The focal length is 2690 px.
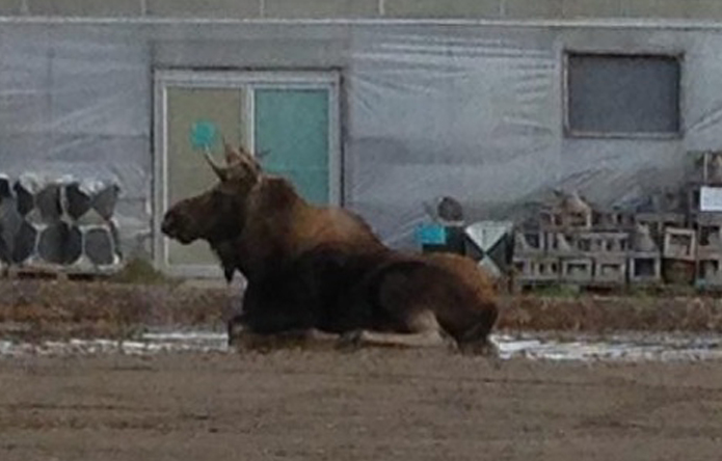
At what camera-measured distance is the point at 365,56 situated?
29124 mm

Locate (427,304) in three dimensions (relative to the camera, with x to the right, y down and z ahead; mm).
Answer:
(408, 455, 16516)

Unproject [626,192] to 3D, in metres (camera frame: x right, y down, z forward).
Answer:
(2.88, -0.41, 29.17)

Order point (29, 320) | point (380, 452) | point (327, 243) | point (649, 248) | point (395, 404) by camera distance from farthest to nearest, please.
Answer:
1. point (649, 248)
2. point (29, 320)
3. point (327, 243)
4. point (395, 404)
5. point (380, 452)

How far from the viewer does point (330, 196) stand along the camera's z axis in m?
29.3

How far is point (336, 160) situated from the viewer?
29.3 meters

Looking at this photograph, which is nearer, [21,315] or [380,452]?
[380,452]

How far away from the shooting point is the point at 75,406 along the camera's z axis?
41.3 feet

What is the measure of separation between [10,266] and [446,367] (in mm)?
13533

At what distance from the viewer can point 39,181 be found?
93.4ft

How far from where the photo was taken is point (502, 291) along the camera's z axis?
25.9 meters

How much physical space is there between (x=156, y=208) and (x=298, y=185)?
1.57m

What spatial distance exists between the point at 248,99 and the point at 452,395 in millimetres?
16403

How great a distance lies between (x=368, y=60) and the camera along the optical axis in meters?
29.1

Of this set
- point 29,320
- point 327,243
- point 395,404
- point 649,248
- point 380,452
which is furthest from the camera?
point 649,248

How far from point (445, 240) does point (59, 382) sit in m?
14.8

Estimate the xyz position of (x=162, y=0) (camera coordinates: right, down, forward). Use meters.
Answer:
(-2.16, -2.51, 29.34)

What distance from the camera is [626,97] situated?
97.1 ft

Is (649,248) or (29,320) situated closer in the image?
(29,320)

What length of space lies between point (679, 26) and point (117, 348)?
532 inches

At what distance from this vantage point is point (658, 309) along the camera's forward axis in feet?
75.7

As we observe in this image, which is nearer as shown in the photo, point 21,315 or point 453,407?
point 453,407

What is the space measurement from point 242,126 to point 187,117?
2.04 ft
